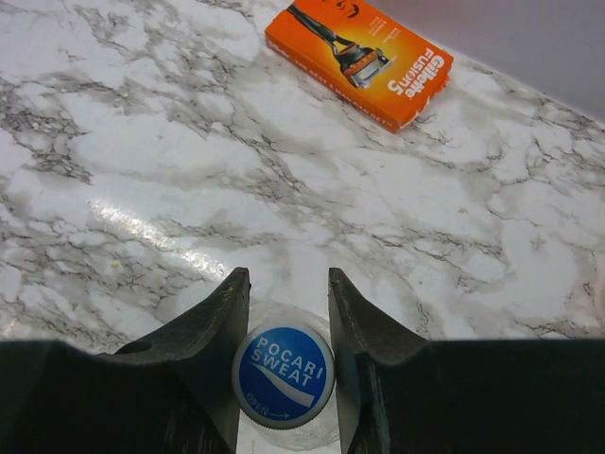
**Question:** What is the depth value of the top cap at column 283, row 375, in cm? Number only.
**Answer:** 9.9

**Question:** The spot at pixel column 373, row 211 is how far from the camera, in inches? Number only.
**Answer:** 14.3

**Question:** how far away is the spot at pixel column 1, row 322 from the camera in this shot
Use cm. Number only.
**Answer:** 32.9

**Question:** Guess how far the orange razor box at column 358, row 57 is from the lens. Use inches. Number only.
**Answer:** 15.1

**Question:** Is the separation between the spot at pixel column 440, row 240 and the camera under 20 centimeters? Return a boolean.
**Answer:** false

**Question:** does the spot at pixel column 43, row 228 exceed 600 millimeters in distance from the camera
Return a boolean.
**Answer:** false

